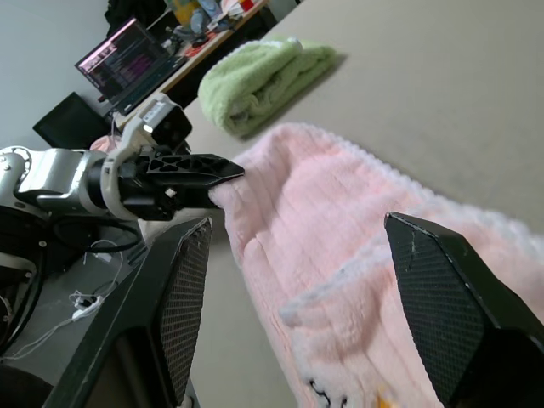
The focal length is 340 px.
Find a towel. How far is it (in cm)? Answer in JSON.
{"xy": [253, 81], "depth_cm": 38.7}
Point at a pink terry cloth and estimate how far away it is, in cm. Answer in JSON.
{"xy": [308, 206], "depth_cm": 24.0}
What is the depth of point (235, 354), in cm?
20.6
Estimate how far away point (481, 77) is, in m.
0.24
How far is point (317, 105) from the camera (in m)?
0.36
